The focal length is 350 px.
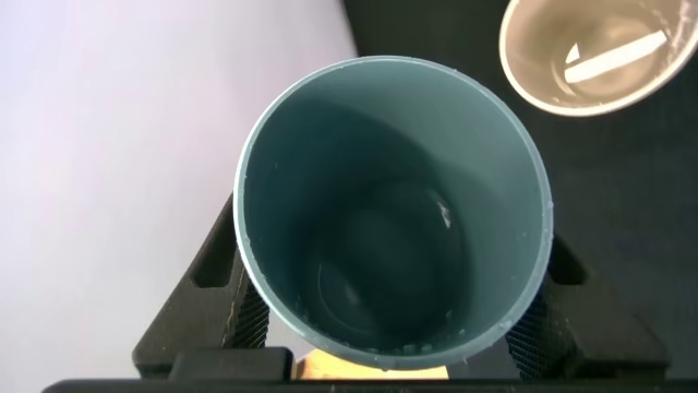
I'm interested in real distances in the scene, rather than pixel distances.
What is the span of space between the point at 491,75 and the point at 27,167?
43.2cm

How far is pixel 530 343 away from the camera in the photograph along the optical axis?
8.4 centimetres

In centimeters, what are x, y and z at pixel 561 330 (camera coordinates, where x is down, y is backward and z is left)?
(2.8, -7.2, -4.5)

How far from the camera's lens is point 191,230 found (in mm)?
387

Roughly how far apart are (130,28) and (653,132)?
445mm

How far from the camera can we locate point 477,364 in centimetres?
32.4

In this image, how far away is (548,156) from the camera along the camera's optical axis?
0.890 ft

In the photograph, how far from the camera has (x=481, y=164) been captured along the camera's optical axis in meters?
0.096

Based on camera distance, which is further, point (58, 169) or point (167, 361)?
point (58, 169)

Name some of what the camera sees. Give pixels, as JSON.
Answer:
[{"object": "upright teal cup", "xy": [393, 206]}]

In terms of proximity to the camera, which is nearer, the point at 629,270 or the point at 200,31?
the point at 629,270

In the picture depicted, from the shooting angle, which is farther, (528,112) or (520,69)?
(528,112)

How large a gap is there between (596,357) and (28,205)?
1.457ft

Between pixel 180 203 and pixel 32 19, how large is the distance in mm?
210

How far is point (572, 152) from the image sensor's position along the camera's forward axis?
0.853 ft

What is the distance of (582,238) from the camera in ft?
0.858

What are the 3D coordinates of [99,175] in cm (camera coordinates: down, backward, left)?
(-2.0, -35.2, 24.4)

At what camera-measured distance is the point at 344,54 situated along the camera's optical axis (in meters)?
0.395
